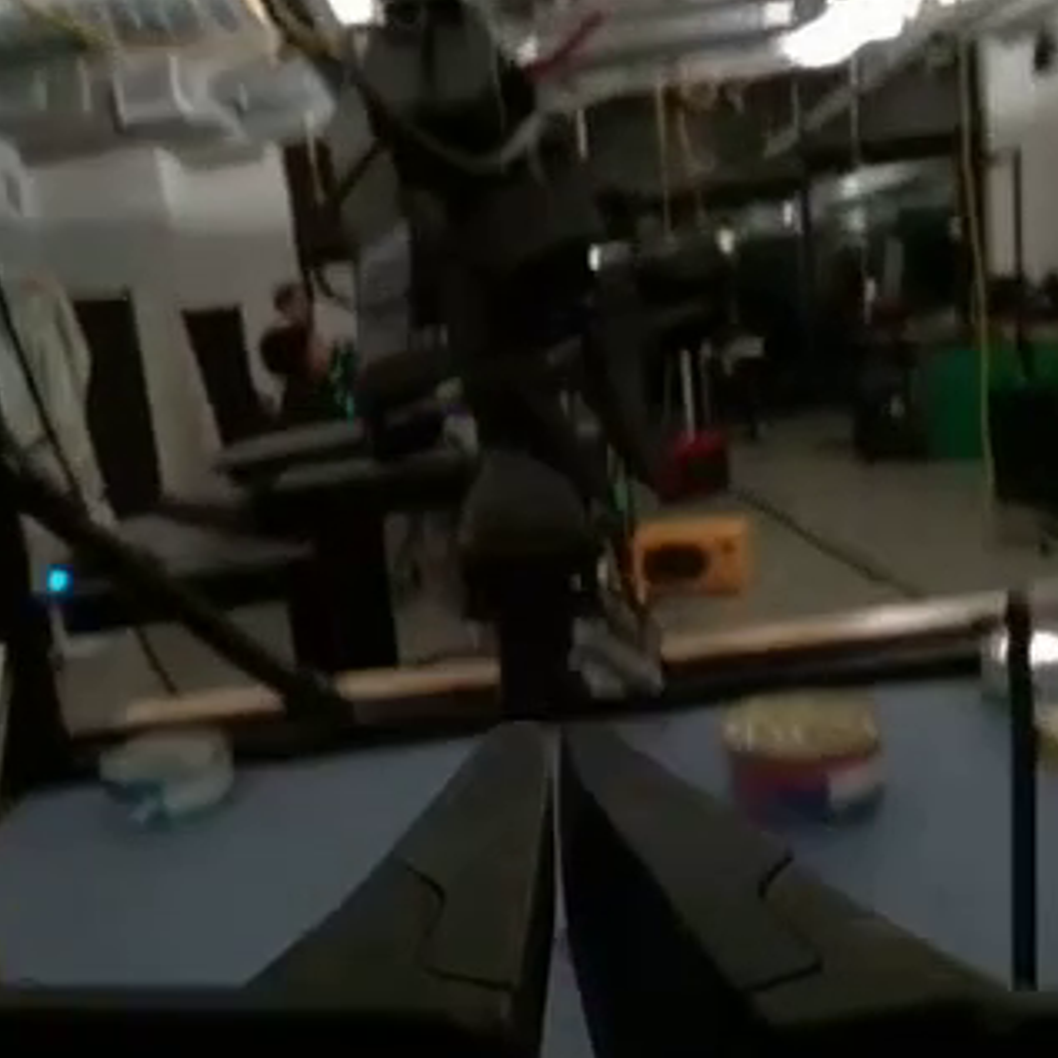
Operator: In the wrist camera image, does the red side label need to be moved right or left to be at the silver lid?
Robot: Left
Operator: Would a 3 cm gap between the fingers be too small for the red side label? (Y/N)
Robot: Y
